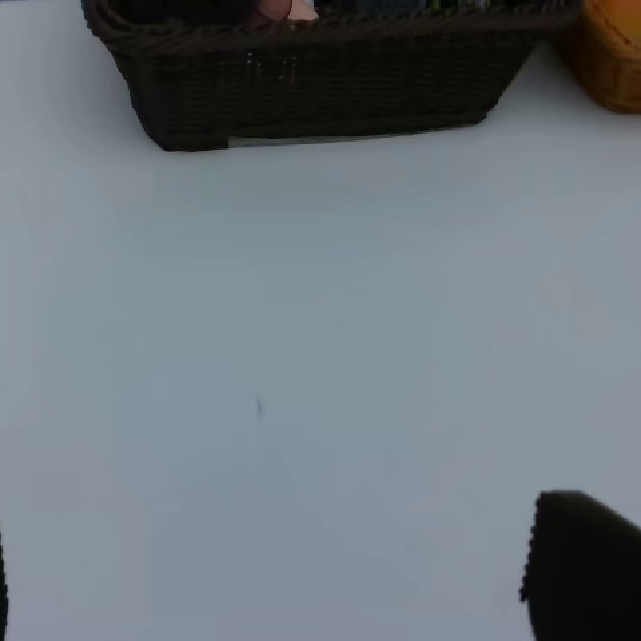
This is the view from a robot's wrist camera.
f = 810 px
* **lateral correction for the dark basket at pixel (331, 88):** right
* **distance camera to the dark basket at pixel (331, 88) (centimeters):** 47.0
